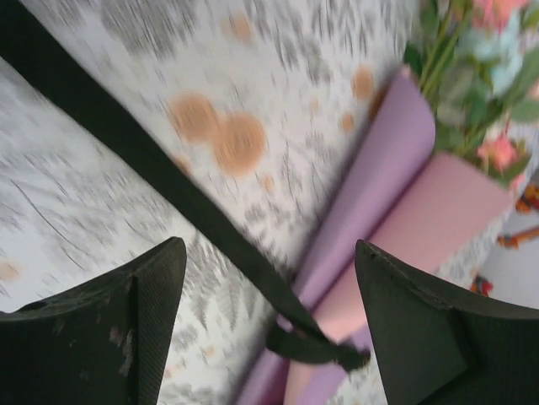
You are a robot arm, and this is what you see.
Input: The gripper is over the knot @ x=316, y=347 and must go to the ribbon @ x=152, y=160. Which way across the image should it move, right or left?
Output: Left
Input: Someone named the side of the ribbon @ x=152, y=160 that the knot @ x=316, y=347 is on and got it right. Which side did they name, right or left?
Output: Right
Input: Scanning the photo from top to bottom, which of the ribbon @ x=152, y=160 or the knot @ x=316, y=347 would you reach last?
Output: The knot
